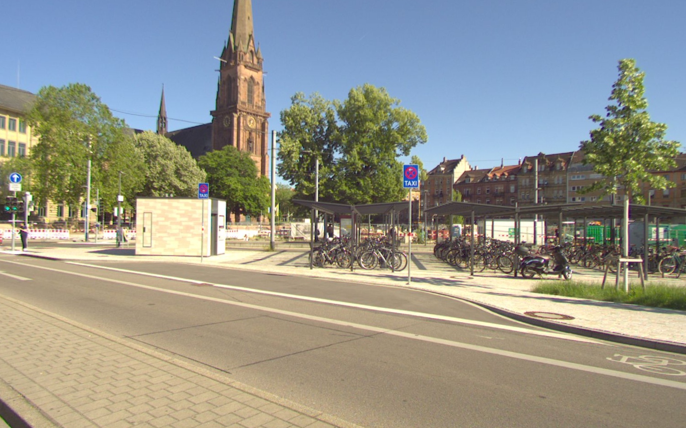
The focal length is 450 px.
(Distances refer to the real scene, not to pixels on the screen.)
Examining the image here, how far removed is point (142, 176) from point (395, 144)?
3688 centimetres

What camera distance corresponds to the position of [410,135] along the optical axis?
64.9m

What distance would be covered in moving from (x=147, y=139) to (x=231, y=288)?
67680 mm

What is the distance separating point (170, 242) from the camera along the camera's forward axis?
71.7ft

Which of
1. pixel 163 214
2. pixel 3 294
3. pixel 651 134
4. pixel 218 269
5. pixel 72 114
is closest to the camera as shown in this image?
pixel 3 294

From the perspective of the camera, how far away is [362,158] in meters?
67.5

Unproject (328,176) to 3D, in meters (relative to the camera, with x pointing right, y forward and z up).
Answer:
(-2.01, 62.72, 4.98)

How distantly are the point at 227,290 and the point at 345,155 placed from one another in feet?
194

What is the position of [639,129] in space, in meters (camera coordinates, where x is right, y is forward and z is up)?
(7.04, 11.19, 1.95)

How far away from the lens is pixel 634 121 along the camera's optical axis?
11.3m

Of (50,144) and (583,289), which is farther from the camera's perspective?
(50,144)

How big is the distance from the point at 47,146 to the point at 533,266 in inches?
2593

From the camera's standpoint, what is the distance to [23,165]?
190 feet

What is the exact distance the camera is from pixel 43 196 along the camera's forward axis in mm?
59047

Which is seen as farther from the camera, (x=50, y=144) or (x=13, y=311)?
(x=50, y=144)

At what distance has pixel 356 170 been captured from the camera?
5723 centimetres

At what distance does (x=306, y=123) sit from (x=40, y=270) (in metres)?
49.9

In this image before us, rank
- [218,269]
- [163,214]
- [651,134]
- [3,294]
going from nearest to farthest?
[3,294]
[651,134]
[218,269]
[163,214]

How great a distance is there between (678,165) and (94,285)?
1452 cm

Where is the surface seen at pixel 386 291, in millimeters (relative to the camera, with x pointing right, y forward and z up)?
(1039, 11129, -1823)

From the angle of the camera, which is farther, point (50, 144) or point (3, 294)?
point (50, 144)

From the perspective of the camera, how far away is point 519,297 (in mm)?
10735

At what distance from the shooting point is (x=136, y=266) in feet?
58.0
